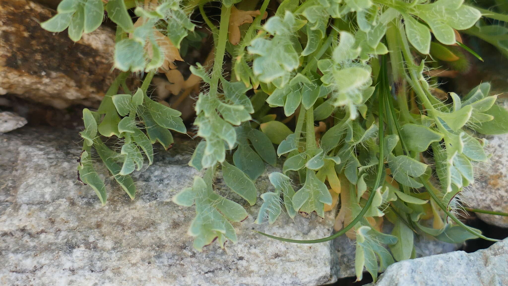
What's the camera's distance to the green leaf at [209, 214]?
roughly 129 mm
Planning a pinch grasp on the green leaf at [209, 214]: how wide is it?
roughly 19 mm
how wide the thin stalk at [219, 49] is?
roughly 3 mm
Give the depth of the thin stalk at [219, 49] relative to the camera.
roughly 145 mm
